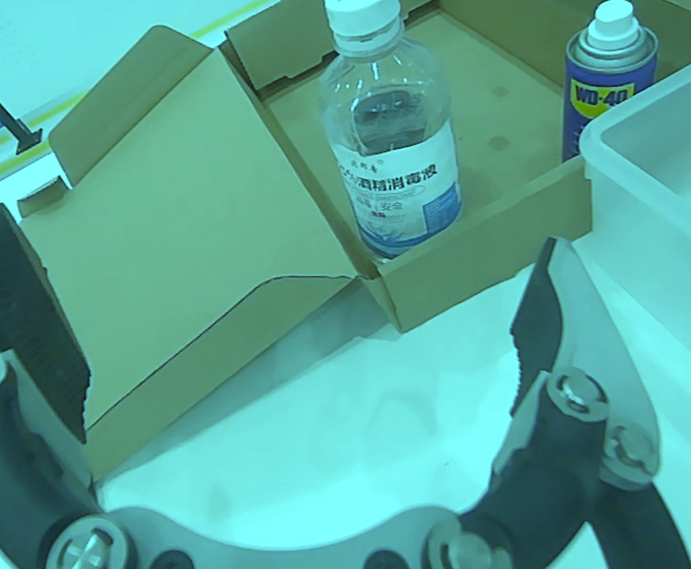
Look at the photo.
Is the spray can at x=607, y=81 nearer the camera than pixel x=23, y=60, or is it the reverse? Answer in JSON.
{"estimate": "spray can at x=607, y=81"}
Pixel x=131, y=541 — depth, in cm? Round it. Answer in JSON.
{"estimate_cm": 6}
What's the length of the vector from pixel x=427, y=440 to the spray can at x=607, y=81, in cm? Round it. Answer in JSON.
{"estimate_cm": 21}
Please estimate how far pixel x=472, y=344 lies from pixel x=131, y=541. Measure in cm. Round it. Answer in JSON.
{"estimate_cm": 27}
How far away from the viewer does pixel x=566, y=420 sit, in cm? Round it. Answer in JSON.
{"estimate_cm": 8}
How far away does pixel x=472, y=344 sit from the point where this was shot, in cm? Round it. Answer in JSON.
{"estimate_cm": 31}
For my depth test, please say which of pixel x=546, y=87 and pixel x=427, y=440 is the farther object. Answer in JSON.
{"estimate": "pixel x=546, y=87"}
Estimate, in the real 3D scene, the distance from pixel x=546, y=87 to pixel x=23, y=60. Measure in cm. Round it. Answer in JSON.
{"estimate_cm": 244}
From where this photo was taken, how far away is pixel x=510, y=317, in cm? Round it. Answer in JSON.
{"estimate_cm": 31}
